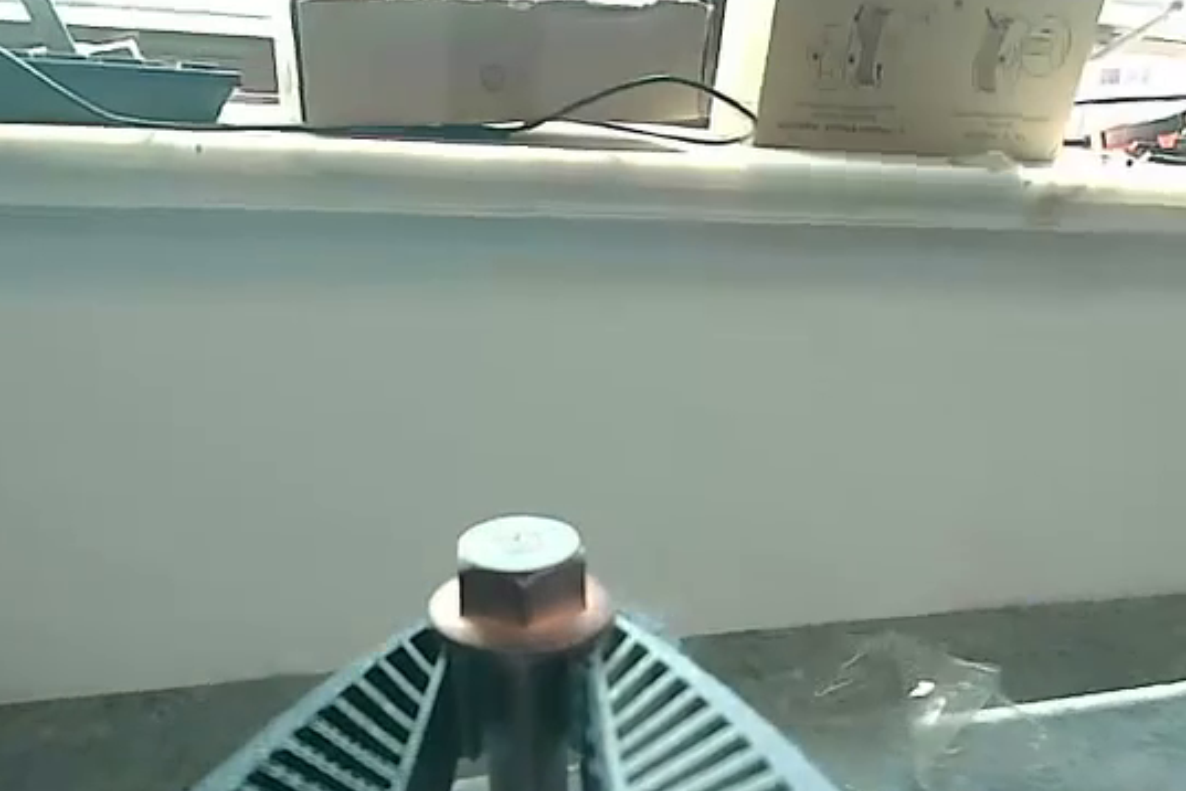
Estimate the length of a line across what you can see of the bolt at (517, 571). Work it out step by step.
Actual size ≈ 1.4 cm
Edge pixels: (458, 571), (586, 571)
Size in the image = 586 − 458 = 128 px
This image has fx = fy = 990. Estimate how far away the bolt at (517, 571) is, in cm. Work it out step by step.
Distance = focal length × actual size ÷ size in the image = 990 × 1.4 ÷ 128 = 10.8 cm
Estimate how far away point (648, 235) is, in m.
0.488
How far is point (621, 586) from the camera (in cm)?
55.0
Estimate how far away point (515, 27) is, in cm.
46.1
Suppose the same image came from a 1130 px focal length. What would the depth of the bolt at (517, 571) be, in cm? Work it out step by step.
Distance = focal length × actual size ÷ size in the image = 1130 × 1.4 ÷ 128 = 12.4 cm
